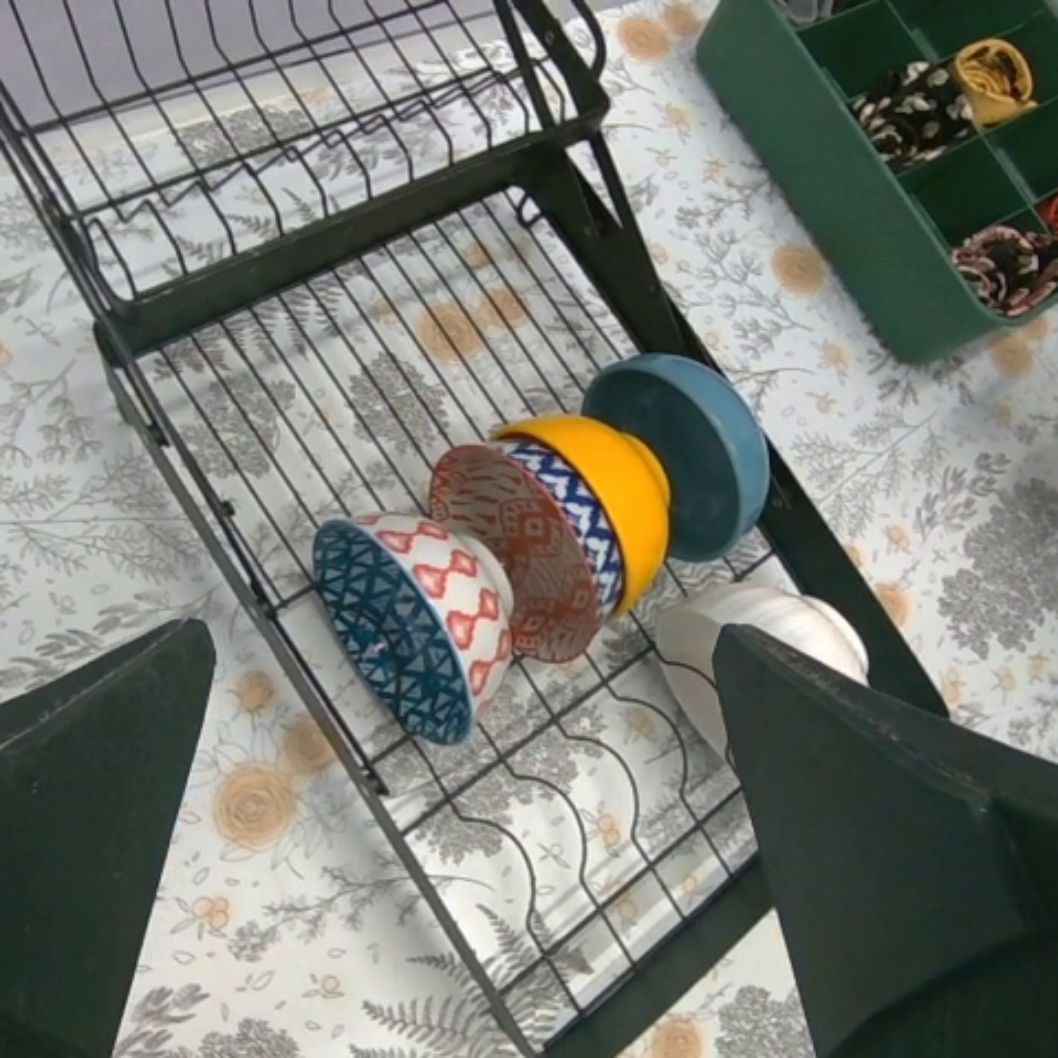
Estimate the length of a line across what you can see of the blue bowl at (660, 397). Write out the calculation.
Actual span ≈ 10.3 cm
Edge pixels: (635, 358), (742, 535)
Apparent span = √((742 - 635)² + (535 - 358)²) = 207 px
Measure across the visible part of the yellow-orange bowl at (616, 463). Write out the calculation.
Actual span ≈ 8.8 cm
Edge pixels: (553, 415), (657, 568)
Apparent span = √((657 - 553)² + (568 - 415)²) = 185 px
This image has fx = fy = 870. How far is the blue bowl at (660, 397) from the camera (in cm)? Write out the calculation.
Depth = focal length · actual span / apparent span = 870 · 10.3 / 207 = 43.3 cm
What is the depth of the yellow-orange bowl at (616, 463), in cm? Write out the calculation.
Depth = focal length · actual span / apparent span = 870 · 8.8 / 185 = 41.4 cm
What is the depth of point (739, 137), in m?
0.618
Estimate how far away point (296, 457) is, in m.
0.475
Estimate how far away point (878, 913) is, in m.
0.092
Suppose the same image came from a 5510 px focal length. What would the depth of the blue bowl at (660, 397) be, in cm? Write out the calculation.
Depth = focal length · actual span / apparent span = 5510 · 10.3 / 207 = 274.2 cm
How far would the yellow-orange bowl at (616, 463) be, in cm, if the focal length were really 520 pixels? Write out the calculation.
Depth = focal length · actual span / apparent span = 520 · 8.8 / 185 = 24.7 cm
